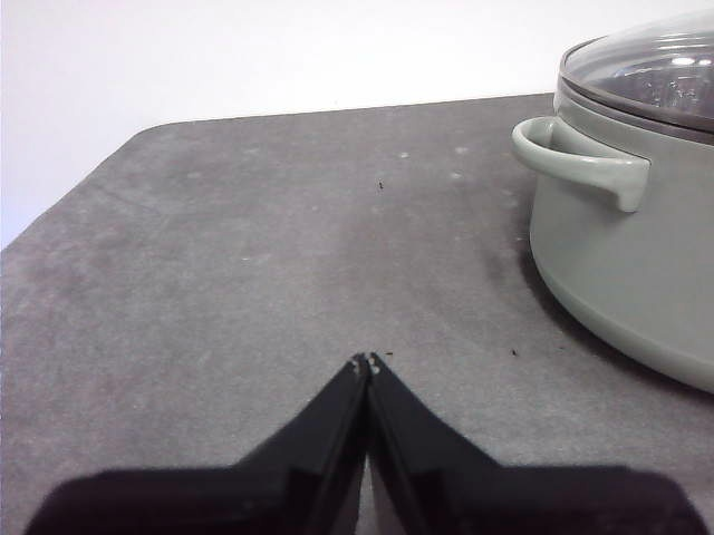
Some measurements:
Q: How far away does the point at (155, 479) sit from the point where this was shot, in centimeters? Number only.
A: 5.6
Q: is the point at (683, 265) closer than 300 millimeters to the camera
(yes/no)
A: yes
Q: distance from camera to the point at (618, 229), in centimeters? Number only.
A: 24.0
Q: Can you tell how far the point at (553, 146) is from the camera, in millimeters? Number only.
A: 271
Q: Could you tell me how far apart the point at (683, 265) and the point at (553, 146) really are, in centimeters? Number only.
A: 8.9
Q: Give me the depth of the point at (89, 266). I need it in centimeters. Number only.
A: 41.9
